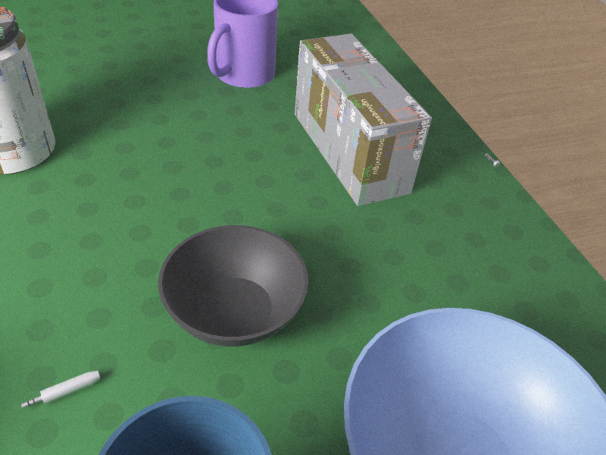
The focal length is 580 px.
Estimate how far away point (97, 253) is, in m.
0.514
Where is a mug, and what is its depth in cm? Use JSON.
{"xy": [244, 42], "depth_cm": 68.1}
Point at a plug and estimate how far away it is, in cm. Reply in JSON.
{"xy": [65, 388], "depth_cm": 41.1}
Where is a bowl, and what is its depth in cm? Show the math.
Position in the image: (232, 284)
Edges: (158, 285), (307, 285)
Span in the image = 307 - 158 = 149 px
Physical span: about 11.5 cm
Distance from the camera = focal length * physical span / span in the image = 580 * 11.5 / 149 = 44.8 cm
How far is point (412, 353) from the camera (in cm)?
43.0
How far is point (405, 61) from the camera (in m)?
0.802
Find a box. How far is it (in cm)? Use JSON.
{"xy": [360, 118], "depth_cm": 53.2}
